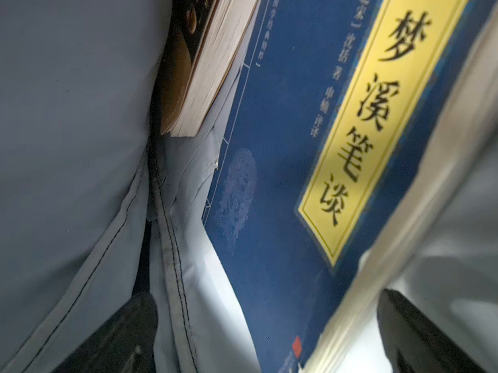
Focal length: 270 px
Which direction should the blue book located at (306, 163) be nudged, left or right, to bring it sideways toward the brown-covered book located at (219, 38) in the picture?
Left
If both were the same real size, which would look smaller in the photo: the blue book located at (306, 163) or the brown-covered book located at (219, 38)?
The brown-covered book
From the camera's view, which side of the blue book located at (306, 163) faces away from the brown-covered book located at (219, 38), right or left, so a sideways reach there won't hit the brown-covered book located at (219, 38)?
Right
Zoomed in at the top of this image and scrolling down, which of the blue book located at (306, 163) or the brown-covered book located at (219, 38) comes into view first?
The brown-covered book
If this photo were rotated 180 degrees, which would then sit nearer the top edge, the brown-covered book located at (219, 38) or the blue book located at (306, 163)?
The blue book
